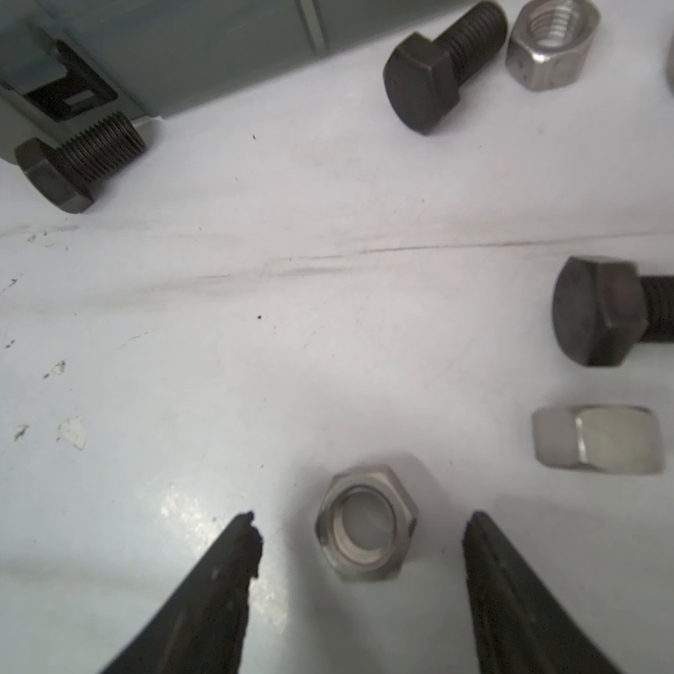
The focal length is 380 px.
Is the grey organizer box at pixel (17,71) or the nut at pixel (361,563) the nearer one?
nut
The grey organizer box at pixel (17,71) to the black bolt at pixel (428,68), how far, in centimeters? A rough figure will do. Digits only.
14
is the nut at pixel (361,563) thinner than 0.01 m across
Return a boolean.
False
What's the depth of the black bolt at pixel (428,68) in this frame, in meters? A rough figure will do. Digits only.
0.11
